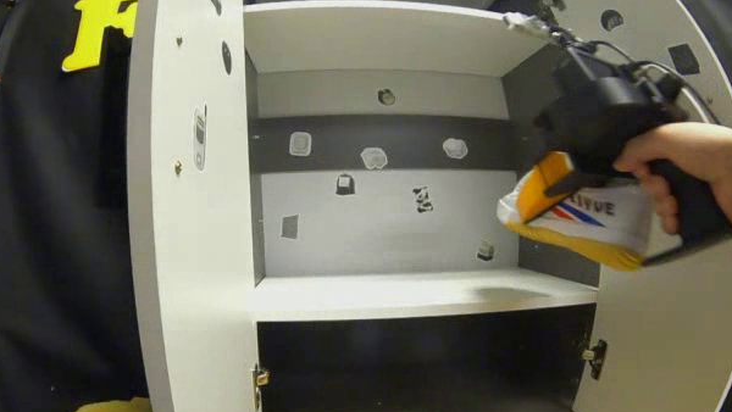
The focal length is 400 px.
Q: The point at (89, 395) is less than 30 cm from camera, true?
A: no
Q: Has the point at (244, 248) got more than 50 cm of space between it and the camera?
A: no
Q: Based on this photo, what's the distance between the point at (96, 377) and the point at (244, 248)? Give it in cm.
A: The distance is about 72.8 cm.
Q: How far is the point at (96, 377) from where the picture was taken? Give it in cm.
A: Approximately 68.9 cm.
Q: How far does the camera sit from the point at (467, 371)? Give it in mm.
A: 616 mm from the camera.
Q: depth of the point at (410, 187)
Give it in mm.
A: I'd say 734 mm.
